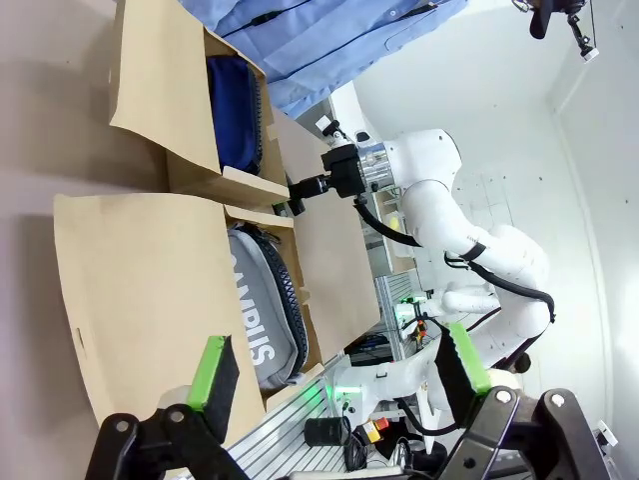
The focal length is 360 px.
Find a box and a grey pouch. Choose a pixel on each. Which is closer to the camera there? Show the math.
Box: pixel (161, 102), depth ~ 28.9 cm
Grey pouch: pixel (274, 322), depth ~ 44.9 cm
Comparison: 28.9 < 44.9
Answer: box
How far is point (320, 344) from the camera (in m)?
0.74
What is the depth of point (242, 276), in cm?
44.7
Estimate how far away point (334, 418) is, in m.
0.85
